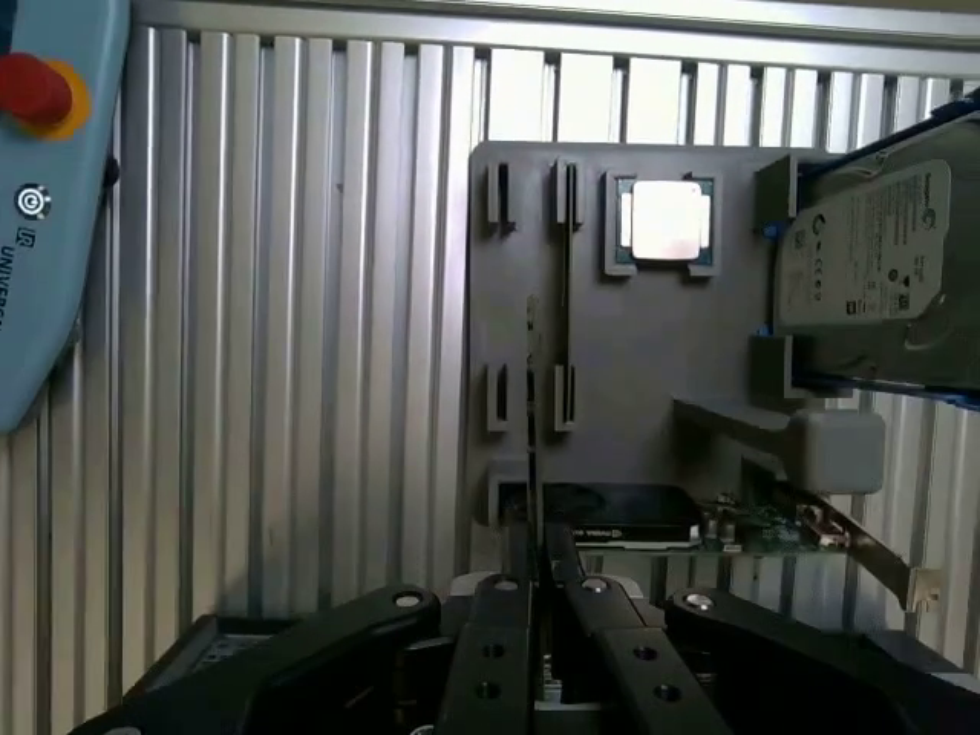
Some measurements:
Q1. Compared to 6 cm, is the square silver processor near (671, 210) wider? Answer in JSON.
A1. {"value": false}

